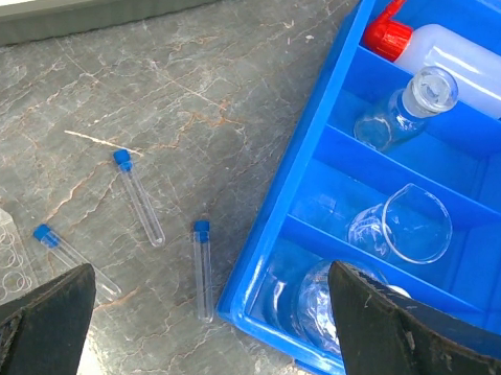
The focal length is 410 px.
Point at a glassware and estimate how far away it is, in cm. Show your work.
Pixel: (400, 117)
Opposite edges: (393, 93), (422, 131)
Apparent size = √((422 − 393)² + (131 − 93)²) = 48 px
Physical size ≈ 4.0 cm
Distance from the camera = focal length × physical size / apparent size = 410 × 4.0 / 48 = 34.2 cm
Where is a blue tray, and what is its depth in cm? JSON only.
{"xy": [478, 161], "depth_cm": 40.5}
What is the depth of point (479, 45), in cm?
38.2
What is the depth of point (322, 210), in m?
0.370
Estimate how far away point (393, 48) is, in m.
0.375
